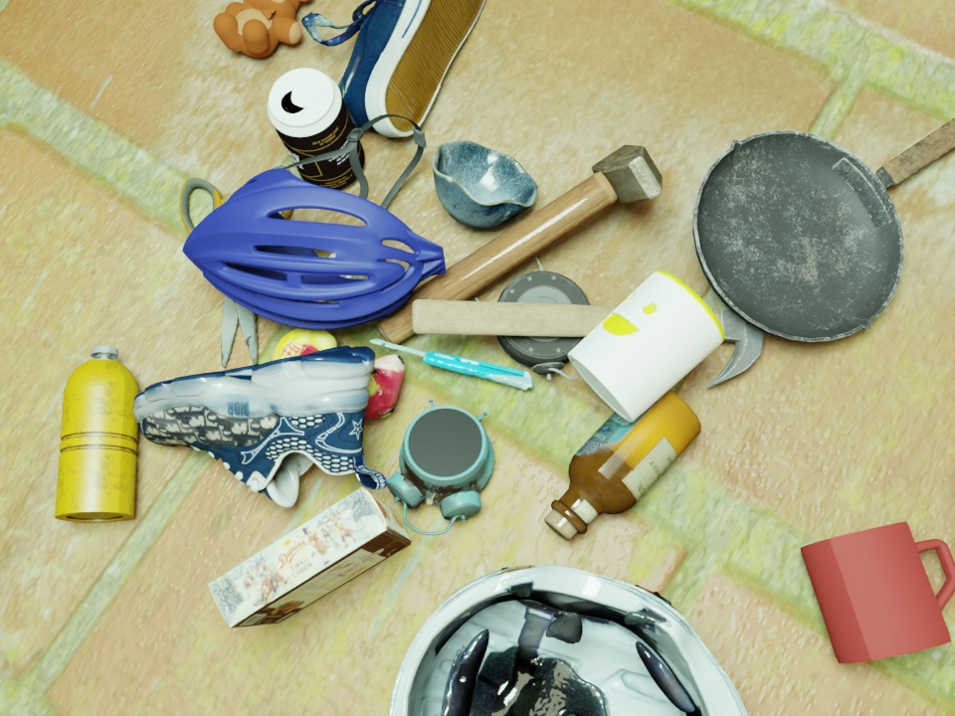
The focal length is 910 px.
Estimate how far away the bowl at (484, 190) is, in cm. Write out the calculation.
Edges: (434, 187), (537, 187)
Actual size parallel to the image plane ≈ 10.1 cm
Size in the image = 537 − 434 = 103 px
Distance from the camera = focal length × actual size / size in the image = 910 × 10.1 / 103 = 89.2 cm
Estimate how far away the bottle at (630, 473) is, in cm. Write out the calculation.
Edges: (681, 398), (555, 532)
Actual size parallel to the image plane ≈ 16.2 cm
Size in the image = √((681 − 555)² + (532 − 398)²) = 184 px
Distance from the camera = focal length × actual size / size in the image = 910 × 16.2 / 184 = 80.1 cm
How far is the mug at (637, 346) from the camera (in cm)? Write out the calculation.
Edges: (594, 392), (699, 295)
Actual size parallel to the image plane ≈ 12.1 cm
Size in the image = √((699 − 594)² + (392 − 295)²) = 143 px
Distance from the camera = focal length × actual size / size in the image = 910 × 12.1 / 143 = 77.0 cm
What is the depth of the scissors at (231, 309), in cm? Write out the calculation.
Edges: (202, 178), (252, 362)
Actual size parallel to the image plane ≈ 19.6 cm
Size in the image = √((252 − 202)² + (362 − 178)²) = 191 px
Distance from the camera = focal length × actual size / size in the image = 910 × 19.6 / 191 = 93.4 cm
